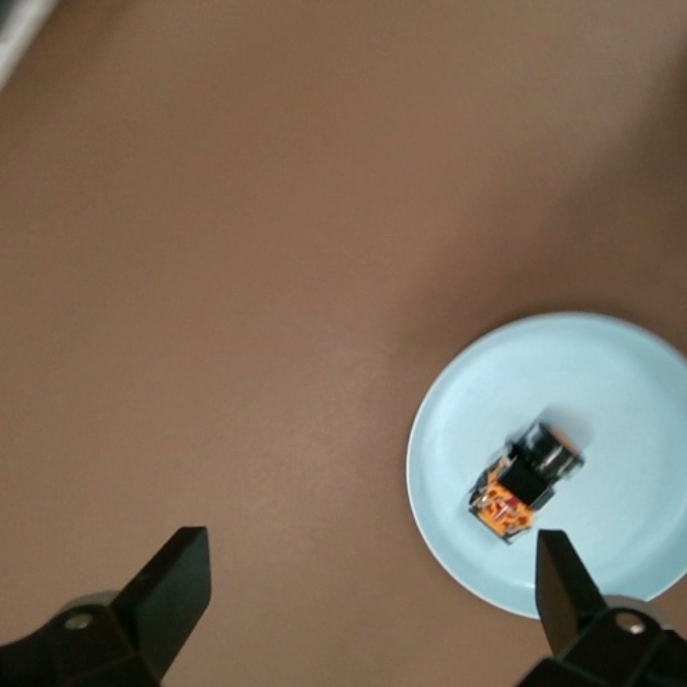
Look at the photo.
[request] whats the distance to the light blue plate at pixel (640, 511) from the gripper fingers
No need to be exact.
[reply] 23 cm
